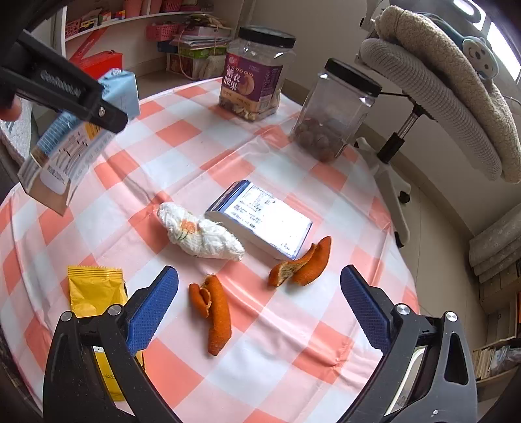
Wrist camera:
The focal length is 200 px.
Dragging both straight at the camera, does the labelled cashew jar reach it before the yellow wrapper?
Answer:
No
In a list sorted by decreasing x-coordinate, would an object exactly at the image centre come before or after the yellow wrapper?
Answer:
Before
To switch this shot from landscape to portrait, suppose you rotate it a quarter turn to the right, clockwise. Would the labelled cashew jar then sit below or above the yellow wrapper?
Answer:
Below
Considering only the labelled cashew jar and the yellow wrapper, is the labelled cashew jar in the background or the foreground?
Answer:
The background
If objects were handed over in order from the top of the image to the bottom, which of the labelled cashew jar or the crumpled white tissue would be handed over first?
Answer:
The labelled cashew jar
